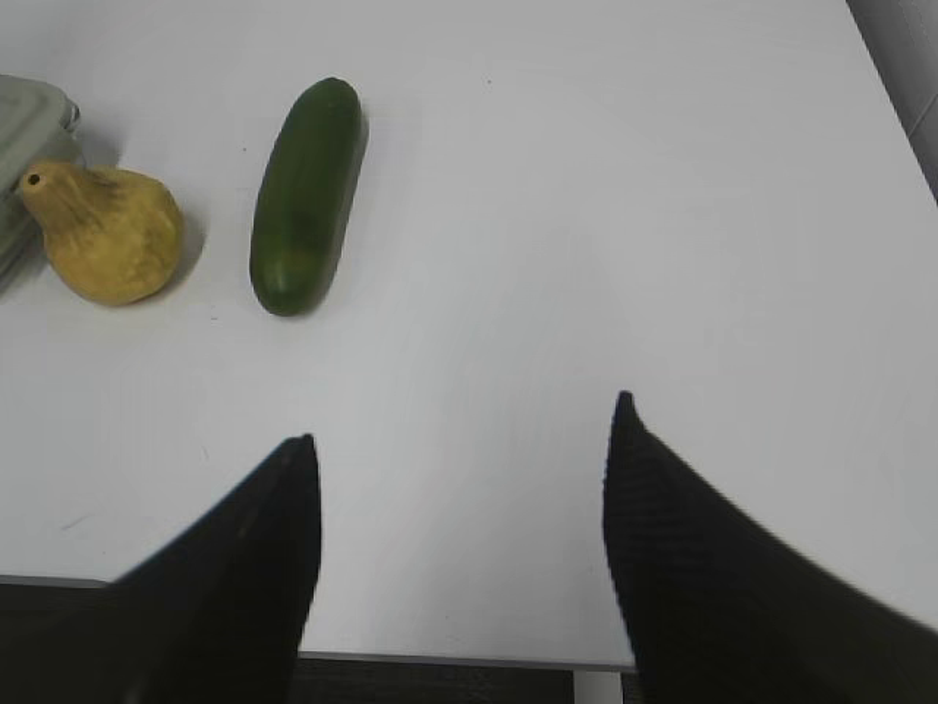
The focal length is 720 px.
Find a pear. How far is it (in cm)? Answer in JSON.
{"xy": [106, 229], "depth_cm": 36.3}
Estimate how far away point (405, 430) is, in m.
0.364
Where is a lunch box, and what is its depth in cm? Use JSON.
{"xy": [22, 134], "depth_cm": 39.4}
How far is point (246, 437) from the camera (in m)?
0.361
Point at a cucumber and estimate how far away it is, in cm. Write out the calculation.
Location: (308, 197)
Opposite edges: (259, 185), (351, 207)
Apparent size = √((351 − 259)² + (207 − 185)²) = 95 px
True size ≈ 5.5 cm
Depth = focal length × true size / apparent size = 720 × 5.5 / 95 = 41.7 cm
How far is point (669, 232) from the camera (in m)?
0.438
